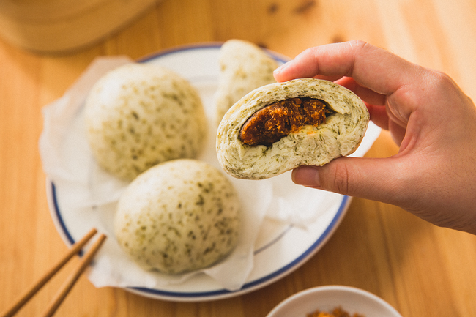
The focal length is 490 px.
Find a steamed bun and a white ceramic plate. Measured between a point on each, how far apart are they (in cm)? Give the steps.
Steamed bun: at (179, 217), depth ~ 33.7 cm
White ceramic plate: at (272, 233), depth ~ 36.9 cm
Gap across the image ~ 6.9 cm
Depth gap = 36.9 - 33.7 = 3.2 cm
Distance = sqrt(gap across the image**2 + depth gap**2) = sqrt(6.9**2 + 3.2**2) = 7.6 cm
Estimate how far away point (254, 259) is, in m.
0.36
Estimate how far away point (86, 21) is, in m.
0.45
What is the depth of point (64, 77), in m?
0.47
